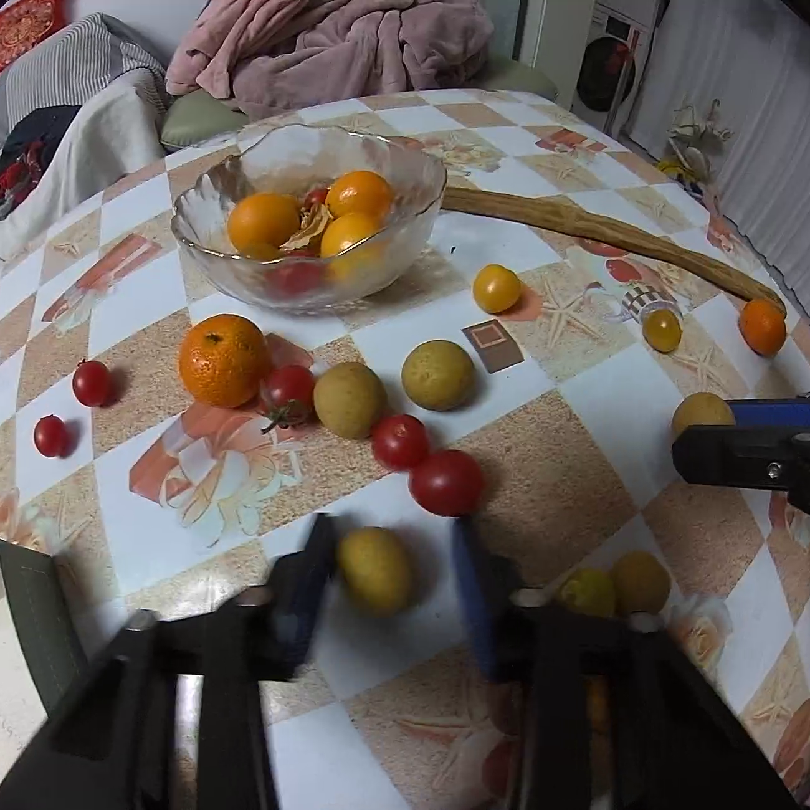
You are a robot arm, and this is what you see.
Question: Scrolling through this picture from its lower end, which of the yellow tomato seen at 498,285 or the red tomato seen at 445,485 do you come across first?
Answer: The red tomato

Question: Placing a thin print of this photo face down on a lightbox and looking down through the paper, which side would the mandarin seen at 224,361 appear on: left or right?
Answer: Right

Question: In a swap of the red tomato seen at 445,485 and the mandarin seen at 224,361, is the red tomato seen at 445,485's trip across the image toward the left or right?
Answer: Left

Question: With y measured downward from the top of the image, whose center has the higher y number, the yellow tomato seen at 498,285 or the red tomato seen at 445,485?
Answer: The red tomato

